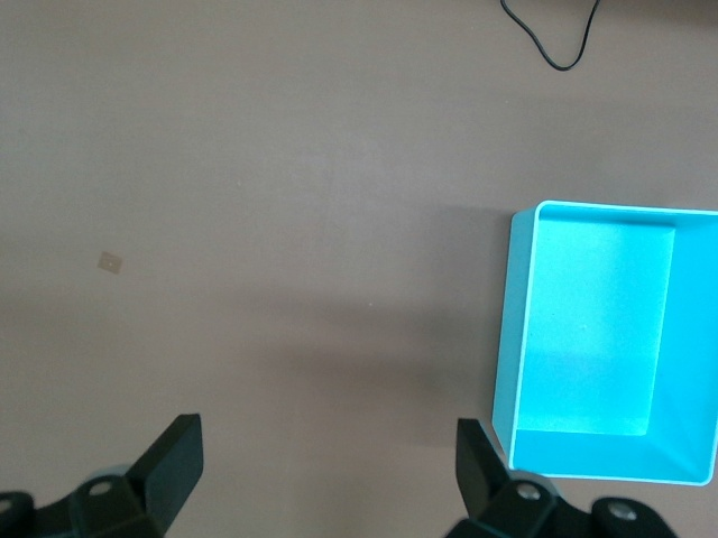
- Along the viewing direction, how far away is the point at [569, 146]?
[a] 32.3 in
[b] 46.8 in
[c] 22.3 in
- c
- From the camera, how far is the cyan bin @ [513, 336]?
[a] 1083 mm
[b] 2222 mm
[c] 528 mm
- c
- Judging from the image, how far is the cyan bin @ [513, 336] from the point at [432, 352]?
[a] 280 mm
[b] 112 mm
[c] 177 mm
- b
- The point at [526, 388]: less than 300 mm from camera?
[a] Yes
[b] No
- b
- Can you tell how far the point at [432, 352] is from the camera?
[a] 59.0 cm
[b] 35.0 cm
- a
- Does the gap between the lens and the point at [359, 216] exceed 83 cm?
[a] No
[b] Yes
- a
